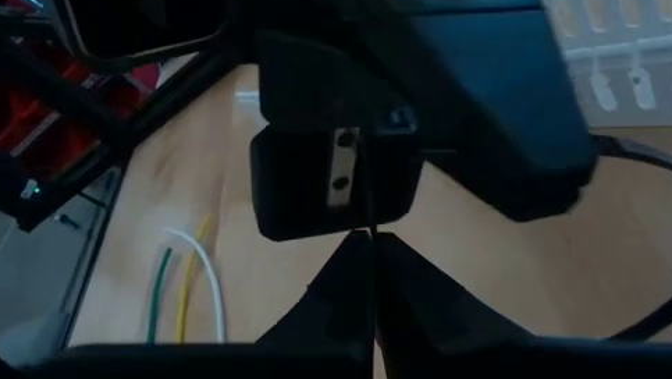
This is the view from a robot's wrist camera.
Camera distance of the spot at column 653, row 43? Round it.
17 cm.
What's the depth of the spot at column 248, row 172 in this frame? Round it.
40 cm.
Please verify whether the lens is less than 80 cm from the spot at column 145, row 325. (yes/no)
Yes.
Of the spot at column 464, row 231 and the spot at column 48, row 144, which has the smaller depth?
The spot at column 464, row 231.
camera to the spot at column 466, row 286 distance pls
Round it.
22 cm.
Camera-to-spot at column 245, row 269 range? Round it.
33 cm.
